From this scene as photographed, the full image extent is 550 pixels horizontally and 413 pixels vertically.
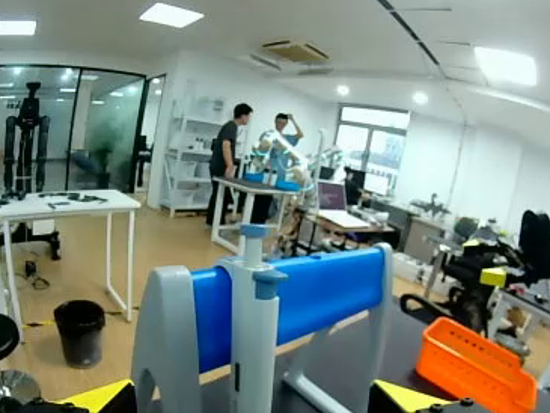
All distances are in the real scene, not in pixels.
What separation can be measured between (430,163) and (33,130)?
18.330ft

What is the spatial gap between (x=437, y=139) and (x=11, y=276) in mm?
5851

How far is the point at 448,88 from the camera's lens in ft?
11.561

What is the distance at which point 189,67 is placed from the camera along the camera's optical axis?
4.446 metres

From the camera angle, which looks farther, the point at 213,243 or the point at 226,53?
the point at 226,53

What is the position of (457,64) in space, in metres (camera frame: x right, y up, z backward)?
(2.004, 1.675, -2.894)

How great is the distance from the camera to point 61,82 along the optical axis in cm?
425.4

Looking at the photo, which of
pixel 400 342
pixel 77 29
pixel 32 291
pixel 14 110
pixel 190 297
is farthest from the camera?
pixel 14 110

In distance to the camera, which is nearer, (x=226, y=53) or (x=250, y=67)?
(x=226, y=53)

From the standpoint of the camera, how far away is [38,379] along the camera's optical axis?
1.043m

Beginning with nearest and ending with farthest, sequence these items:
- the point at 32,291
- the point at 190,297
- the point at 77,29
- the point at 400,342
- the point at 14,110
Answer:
the point at 190,297 → the point at 400,342 → the point at 32,291 → the point at 77,29 → the point at 14,110

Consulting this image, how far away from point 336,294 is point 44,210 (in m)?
1.493

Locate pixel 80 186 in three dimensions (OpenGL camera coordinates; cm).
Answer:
(-338.2, 50.0, -491.9)

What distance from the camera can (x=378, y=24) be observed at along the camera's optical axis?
266.4cm

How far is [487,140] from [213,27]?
4.337m

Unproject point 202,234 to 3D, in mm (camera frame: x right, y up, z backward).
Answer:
(-882, -332, -3850)

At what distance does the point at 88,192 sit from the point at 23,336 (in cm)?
96.1

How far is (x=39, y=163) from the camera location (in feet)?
7.569

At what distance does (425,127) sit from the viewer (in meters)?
5.187

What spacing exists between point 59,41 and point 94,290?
4.166 m

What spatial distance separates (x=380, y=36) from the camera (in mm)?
2938

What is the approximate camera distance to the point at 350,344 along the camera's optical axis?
0.622m
